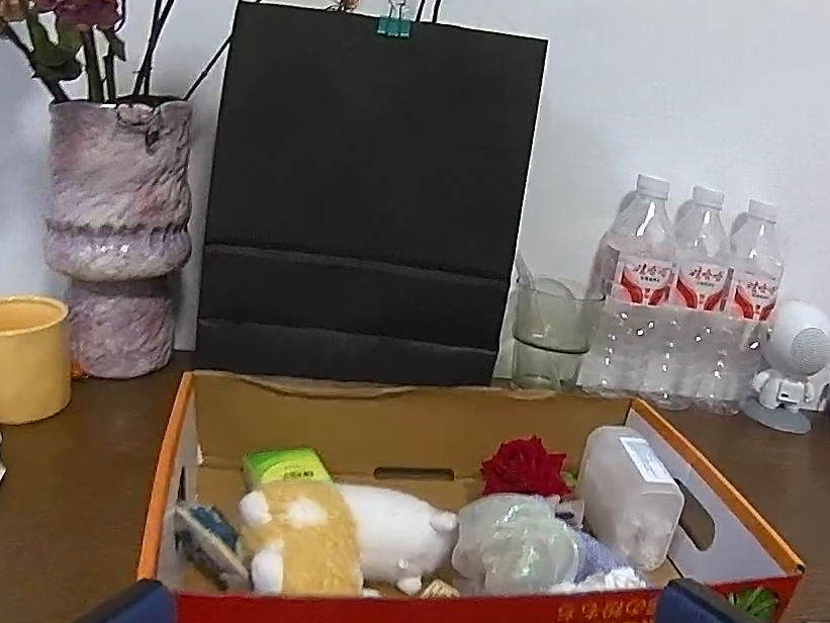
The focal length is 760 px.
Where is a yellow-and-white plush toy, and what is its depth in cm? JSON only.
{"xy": [341, 538], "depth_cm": 37.3}
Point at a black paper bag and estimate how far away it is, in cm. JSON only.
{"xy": [371, 199], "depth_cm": 58.4}
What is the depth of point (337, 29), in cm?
53.9
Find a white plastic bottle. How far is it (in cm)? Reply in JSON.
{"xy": [634, 498], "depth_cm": 44.3}
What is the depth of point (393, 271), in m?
0.605
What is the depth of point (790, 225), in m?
0.728
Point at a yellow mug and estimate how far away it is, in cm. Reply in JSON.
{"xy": [12, 361], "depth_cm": 50.4}
